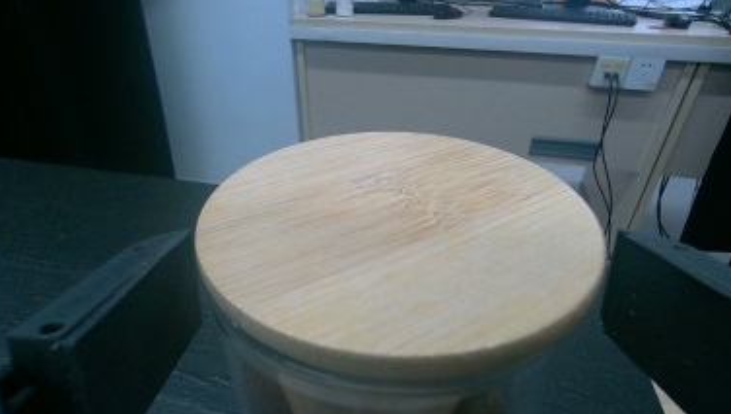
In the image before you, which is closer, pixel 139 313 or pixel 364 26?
pixel 139 313

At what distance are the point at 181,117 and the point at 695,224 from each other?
1.704m

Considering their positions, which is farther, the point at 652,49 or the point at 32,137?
the point at 32,137

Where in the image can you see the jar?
(399,275)

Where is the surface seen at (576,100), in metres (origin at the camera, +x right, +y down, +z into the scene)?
(0.635, -0.322, 1.276)

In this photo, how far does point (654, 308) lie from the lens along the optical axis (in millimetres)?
80

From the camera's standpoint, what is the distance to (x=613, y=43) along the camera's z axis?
1.166 m

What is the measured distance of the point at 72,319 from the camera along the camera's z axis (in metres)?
0.060

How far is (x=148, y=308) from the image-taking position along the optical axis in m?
0.073

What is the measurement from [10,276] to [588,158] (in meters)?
1.454

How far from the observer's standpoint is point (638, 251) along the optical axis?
0.083 meters

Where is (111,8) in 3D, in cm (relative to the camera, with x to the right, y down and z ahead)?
(-71.5, -55.9, 118.9)

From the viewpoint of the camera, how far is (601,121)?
1296mm

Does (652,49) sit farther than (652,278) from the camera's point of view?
Yes

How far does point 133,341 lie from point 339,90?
1.410 meters

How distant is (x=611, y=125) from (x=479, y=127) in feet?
1.288

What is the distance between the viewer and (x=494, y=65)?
1274mm

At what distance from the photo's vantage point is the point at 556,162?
1388 millimetres
